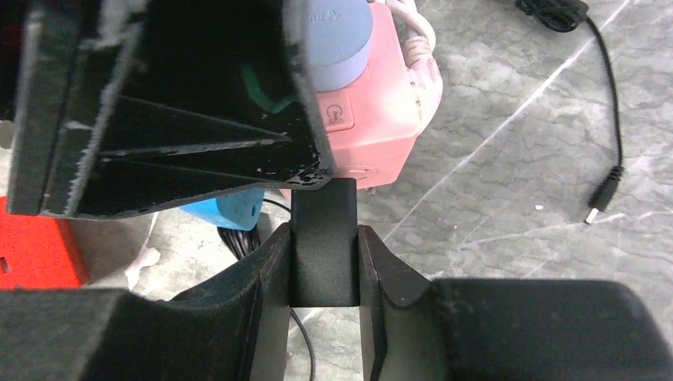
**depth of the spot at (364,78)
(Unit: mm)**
It's roughly 121 mm from the lens.

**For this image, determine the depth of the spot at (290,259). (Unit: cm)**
The depth is 12.7 cm.

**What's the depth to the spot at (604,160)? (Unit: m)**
0.192 m.

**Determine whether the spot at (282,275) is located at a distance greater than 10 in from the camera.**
No

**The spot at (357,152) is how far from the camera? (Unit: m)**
Estimated at 0.124 m.

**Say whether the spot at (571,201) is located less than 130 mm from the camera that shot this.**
No

